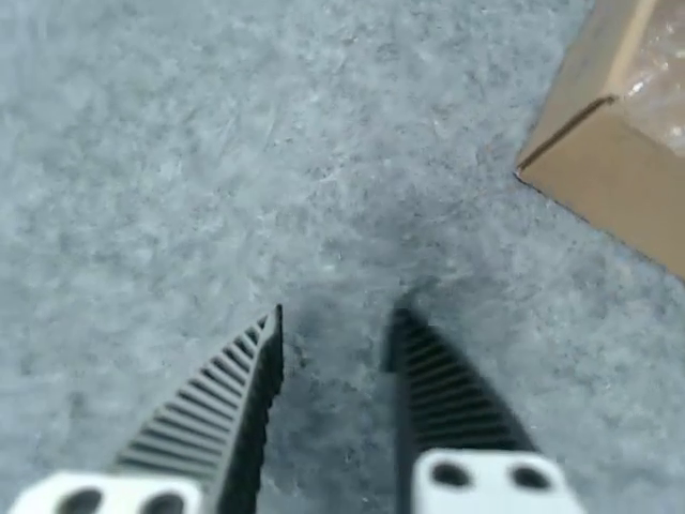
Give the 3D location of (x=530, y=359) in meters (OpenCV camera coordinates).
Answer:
(0.062, 0.032, 0.152)

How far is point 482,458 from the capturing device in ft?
0.238

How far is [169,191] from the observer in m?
0.142

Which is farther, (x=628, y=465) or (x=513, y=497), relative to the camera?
(x=628, y=465)

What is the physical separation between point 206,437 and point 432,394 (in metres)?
0.042

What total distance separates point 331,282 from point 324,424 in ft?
0.134

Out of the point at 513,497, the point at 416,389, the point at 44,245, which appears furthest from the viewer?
the point at 44,245

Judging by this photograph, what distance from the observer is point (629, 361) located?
158mm

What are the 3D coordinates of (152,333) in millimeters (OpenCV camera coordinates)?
(-50, 22, 135)

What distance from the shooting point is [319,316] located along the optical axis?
14.4 centimetres

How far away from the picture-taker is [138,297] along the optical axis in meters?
0.136

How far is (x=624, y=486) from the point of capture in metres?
0.151

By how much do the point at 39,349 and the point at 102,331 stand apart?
1.6cm

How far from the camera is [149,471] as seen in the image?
0.077 meters

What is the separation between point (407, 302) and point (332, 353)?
2.8 centimetres

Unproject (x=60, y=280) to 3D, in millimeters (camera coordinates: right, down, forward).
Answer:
(-74, 7, 134)

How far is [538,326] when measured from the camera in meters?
0.155

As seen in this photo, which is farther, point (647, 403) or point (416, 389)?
point (647, 403)

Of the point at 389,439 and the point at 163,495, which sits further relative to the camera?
the point at 389,439

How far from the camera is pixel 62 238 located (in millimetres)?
135

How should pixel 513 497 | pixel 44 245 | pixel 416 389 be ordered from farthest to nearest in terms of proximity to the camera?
pixel 44 245 → pixel 416 389 → pixel 513 497

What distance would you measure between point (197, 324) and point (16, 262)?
0.167 feet

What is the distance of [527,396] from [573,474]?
2.7 centimetres
